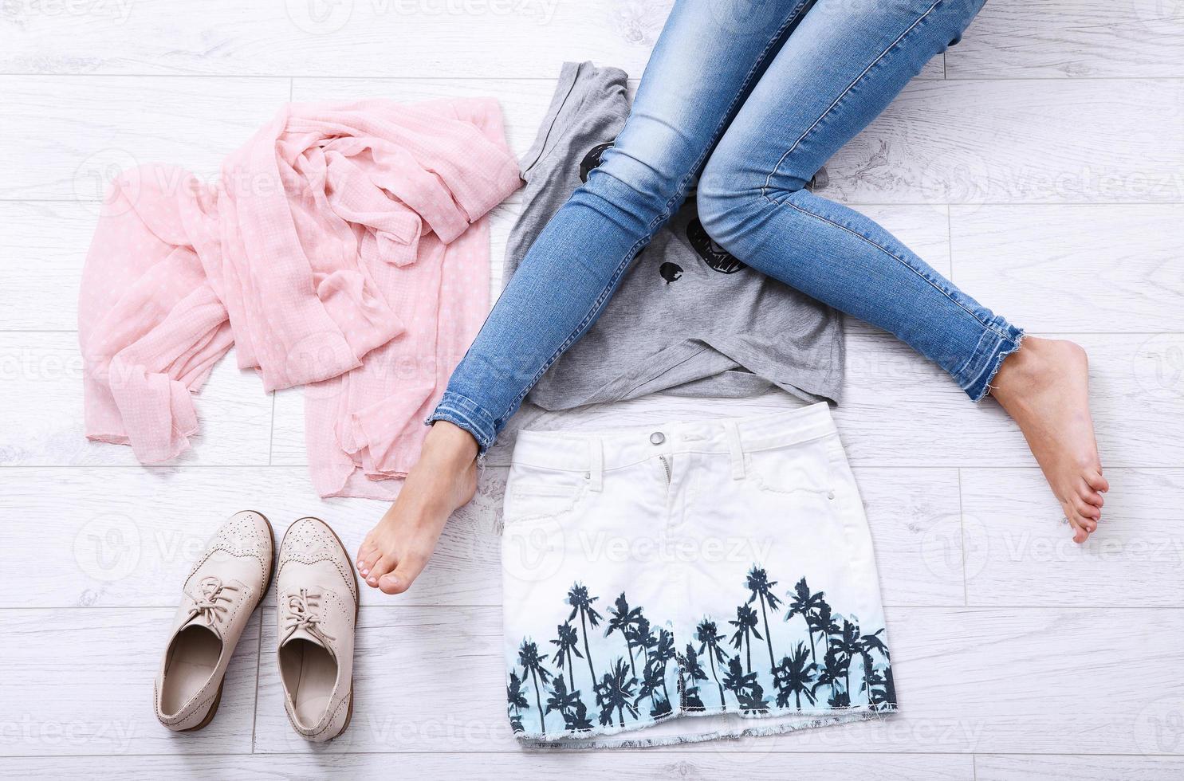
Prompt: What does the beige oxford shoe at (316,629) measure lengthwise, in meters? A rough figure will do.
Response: Estimated 0.25 m.

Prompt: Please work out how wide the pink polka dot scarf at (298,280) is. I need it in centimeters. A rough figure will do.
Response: It measures about 57 cm.

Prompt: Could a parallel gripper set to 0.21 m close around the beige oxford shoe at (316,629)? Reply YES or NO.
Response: YES

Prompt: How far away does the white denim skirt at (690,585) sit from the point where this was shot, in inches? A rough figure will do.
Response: The camera is 45 in from the white denim skirt at (690,585).

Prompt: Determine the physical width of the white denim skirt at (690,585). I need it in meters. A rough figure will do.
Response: Just about 0.42 m.

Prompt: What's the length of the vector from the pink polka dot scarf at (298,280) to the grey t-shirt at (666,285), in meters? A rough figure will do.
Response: It's about 0.44 m.

